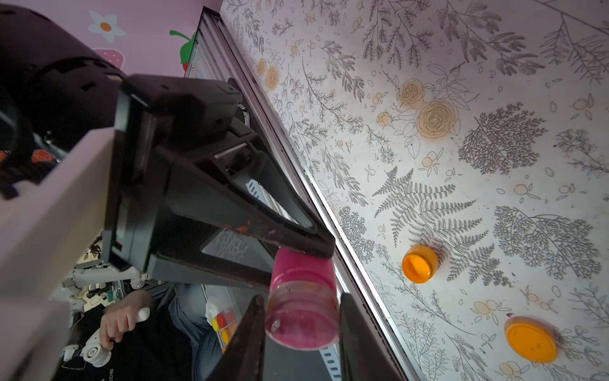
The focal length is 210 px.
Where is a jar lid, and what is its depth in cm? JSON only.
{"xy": [529, 336], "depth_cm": 19.8}
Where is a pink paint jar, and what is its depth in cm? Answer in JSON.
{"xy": [301, 322], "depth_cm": 8.2}
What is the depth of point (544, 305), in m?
0.197
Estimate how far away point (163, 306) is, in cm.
85.9
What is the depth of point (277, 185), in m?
0.123
